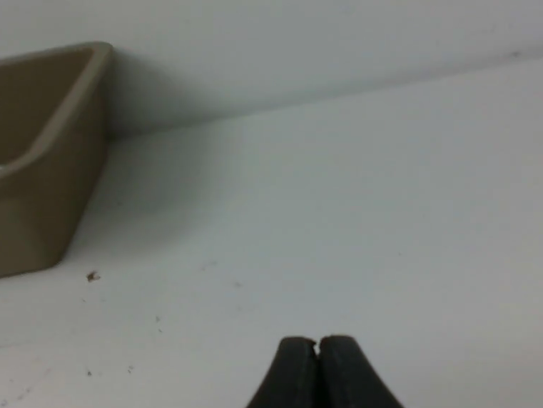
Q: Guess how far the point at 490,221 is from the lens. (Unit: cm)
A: I'd say 38.5 cm.
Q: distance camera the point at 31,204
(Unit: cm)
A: It's roughly 39.7 cm from the lens.
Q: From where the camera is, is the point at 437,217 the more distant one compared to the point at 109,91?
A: No.
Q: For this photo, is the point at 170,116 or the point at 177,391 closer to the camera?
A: The closer one is the point at 177,391.
